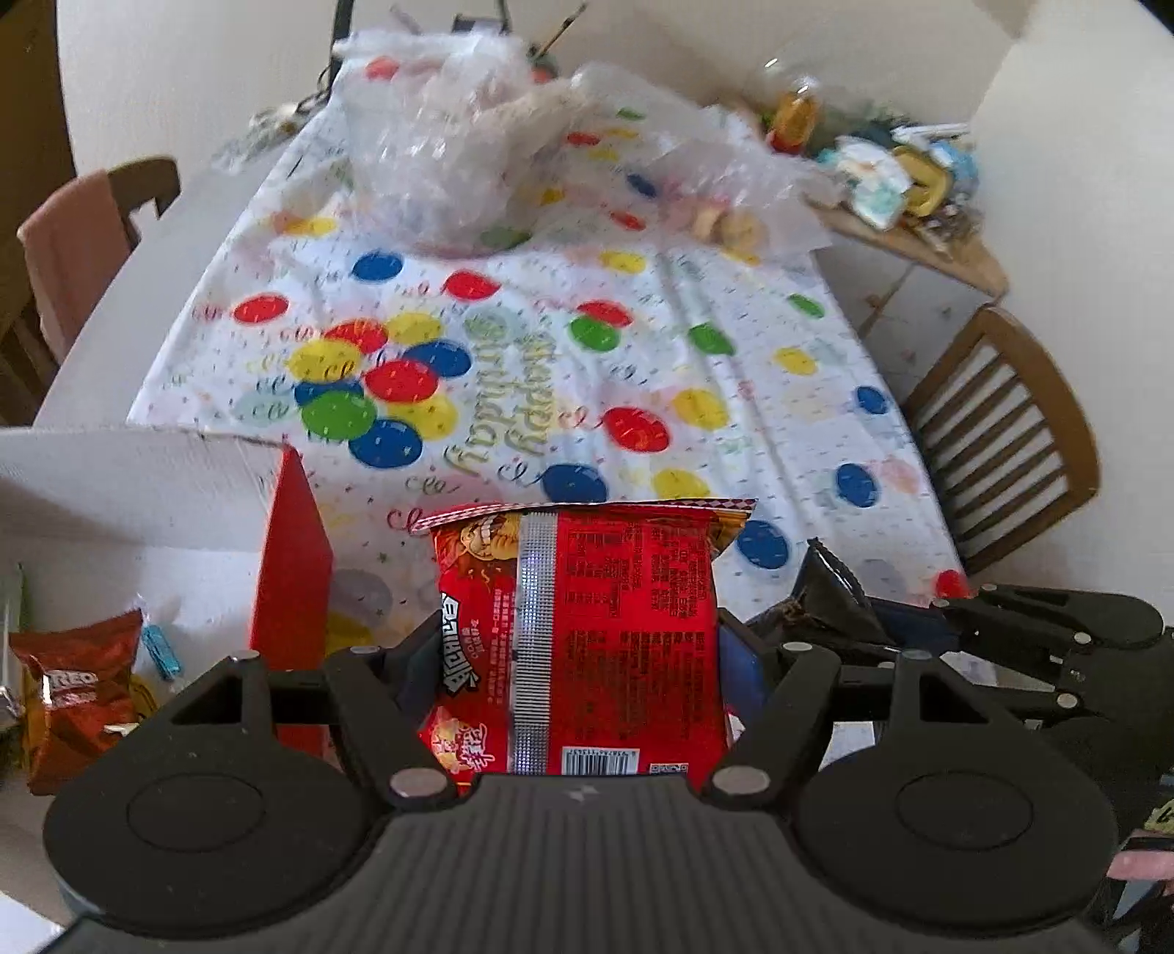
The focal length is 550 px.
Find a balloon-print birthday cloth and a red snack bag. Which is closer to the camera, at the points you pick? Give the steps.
Balloon-print birthday cloth: at (601, 359), depth ≈ 41.5 cm
Red snack bag: at (577, 617), depth ≈ 12.5 cm
Comparison: 12.5 < 41.5
Answer: red snack bag
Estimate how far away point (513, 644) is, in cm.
12.2
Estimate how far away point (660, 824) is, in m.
0.05
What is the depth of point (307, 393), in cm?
33.6
